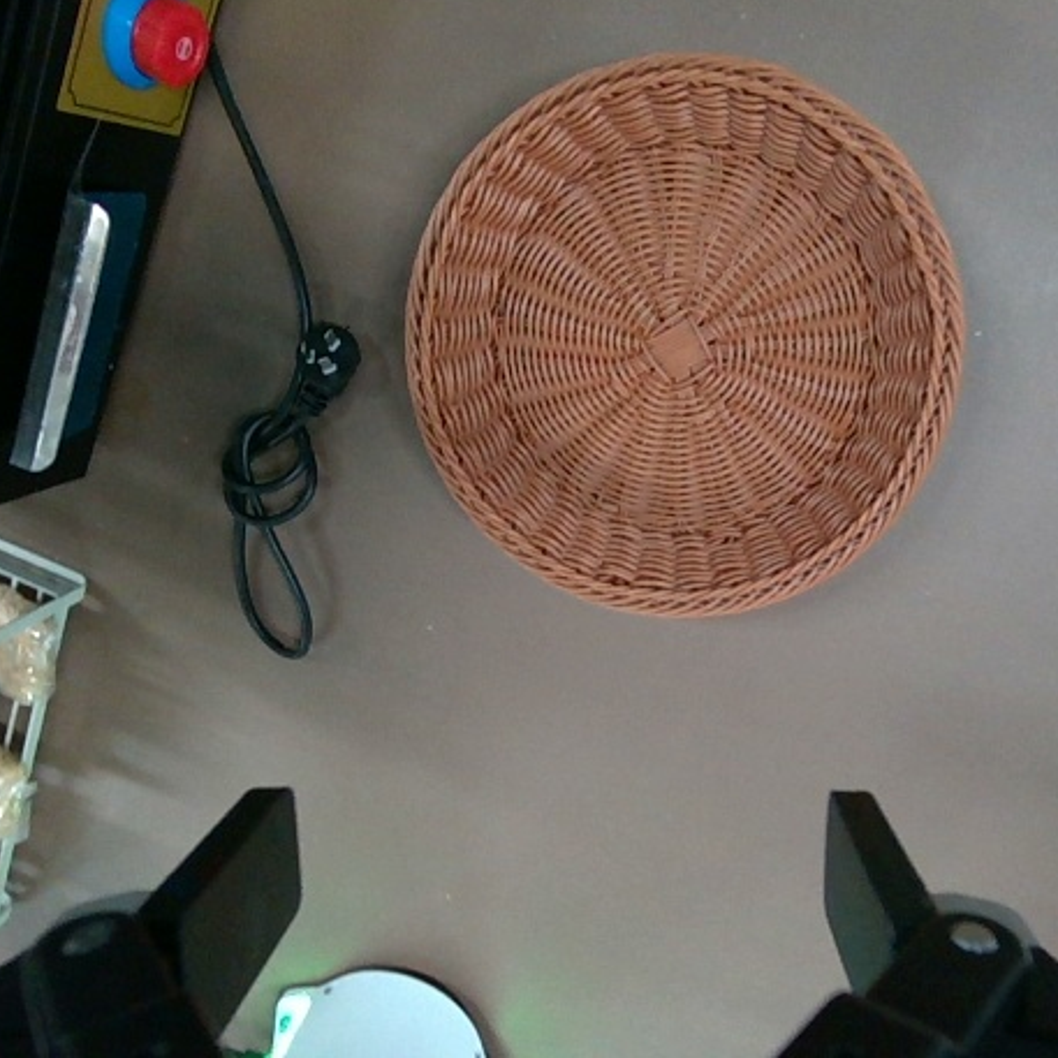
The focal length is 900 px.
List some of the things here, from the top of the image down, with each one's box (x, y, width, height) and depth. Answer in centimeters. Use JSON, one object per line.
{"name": "black power cord", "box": [208, 49, 153, 611], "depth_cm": 57.6}
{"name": "round wicker basket", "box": [407, 56, 556, 560], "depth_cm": 50.5}

